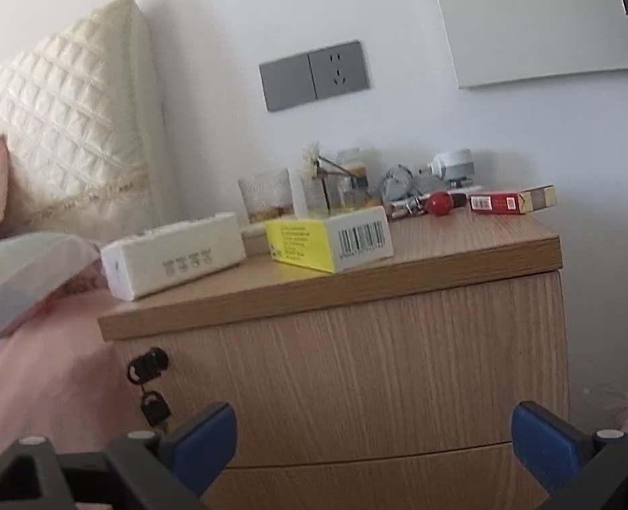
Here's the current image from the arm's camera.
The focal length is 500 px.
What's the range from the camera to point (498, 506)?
~35.6 cm
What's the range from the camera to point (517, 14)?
~65.8 cm
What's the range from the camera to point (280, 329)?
~37.5 cm
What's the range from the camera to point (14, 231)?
~82.9 cm
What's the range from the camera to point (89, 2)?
~86.1 cm
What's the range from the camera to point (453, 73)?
~72.6 cm
